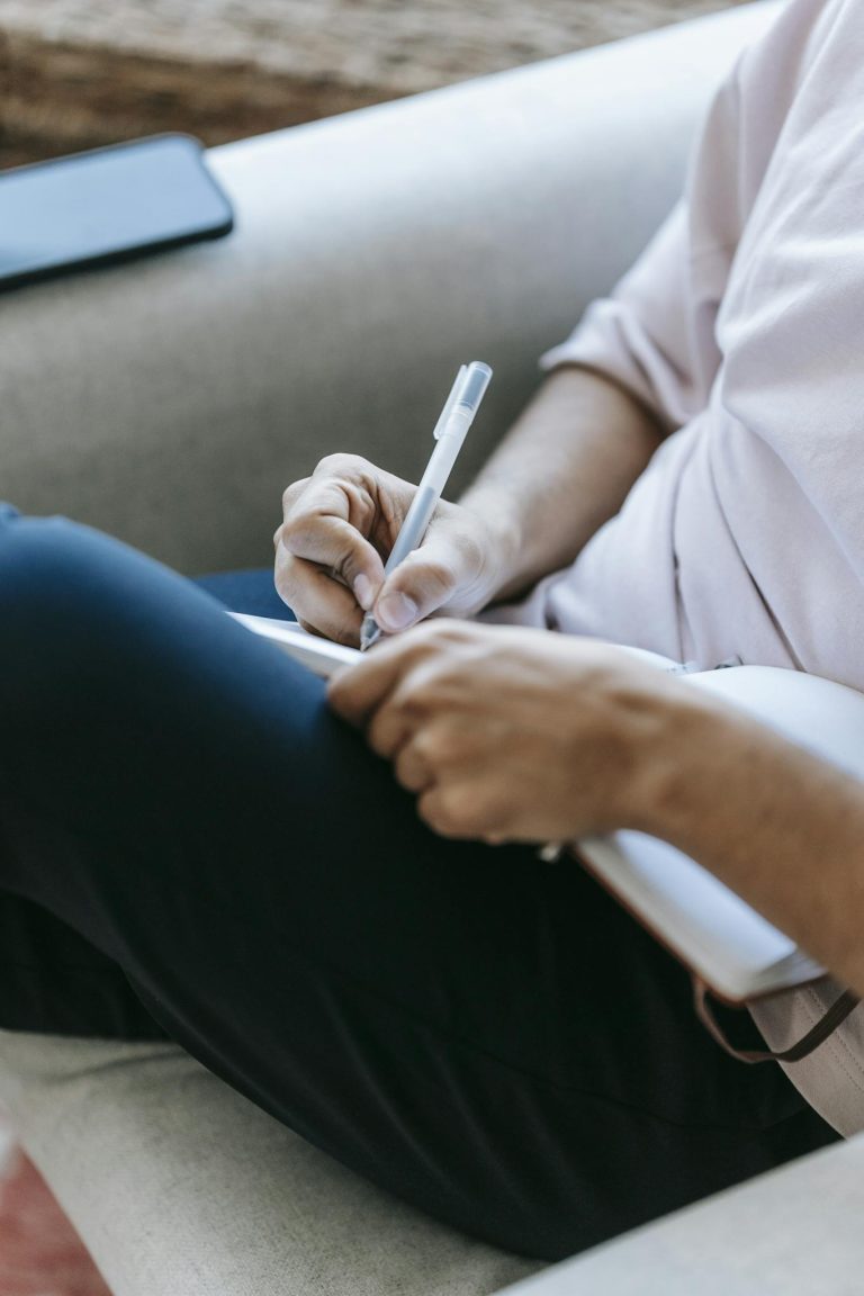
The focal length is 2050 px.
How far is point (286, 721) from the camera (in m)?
0.775
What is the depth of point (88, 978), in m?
0.922
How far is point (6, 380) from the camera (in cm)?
104.9
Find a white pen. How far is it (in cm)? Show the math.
Pixel: (435, 471)
Opposite edges: (362, 650), (479, 363)
Size in the image = √((479 - 362)² + (650 - 363)²) = 310 px
True size ≈ 14.0 cm
Depth = focal length × true size / size in the image = 2050 × 14.0 / 310 = 92.6 cm
